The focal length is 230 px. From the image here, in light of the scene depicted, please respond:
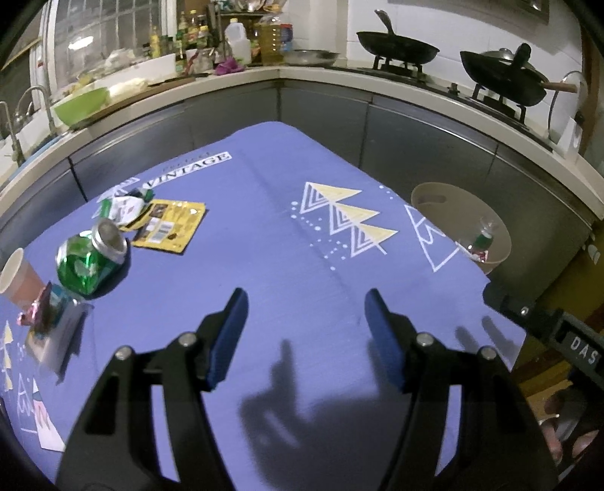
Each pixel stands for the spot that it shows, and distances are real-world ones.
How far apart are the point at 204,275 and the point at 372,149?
61.1 cm

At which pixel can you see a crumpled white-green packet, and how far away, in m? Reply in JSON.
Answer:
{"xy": [123, 204], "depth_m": 0.261}

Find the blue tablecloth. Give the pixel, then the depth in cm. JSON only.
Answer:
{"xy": [272, 234], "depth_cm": 25.6}

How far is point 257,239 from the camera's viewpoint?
0.823ft

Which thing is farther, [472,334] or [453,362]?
[472,334]

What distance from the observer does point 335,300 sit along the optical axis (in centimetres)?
20.5

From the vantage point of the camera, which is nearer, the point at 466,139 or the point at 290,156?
the point at 290,156

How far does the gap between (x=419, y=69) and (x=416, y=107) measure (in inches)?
12.28

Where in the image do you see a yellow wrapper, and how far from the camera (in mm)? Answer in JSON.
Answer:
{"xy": [168, 227], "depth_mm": 255}

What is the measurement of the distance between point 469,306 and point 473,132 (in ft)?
1.50

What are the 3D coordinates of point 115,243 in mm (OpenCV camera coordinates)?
(-219, 4, 202)

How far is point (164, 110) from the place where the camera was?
1.620 ft

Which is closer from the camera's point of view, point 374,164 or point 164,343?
point 164,343

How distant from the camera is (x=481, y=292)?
8.06 inches

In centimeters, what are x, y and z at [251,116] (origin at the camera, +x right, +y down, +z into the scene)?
(-19.3, -43.9, 73.7)

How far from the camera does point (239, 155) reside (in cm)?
38.3

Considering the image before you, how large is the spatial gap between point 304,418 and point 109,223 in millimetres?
287

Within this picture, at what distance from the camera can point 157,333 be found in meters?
0.17

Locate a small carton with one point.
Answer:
(47,321)

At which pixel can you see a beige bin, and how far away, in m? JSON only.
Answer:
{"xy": [463, 223], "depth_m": 0.416}

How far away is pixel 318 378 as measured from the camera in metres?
0.16

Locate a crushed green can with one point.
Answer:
(91, 259)

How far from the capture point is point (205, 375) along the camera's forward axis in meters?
0.06
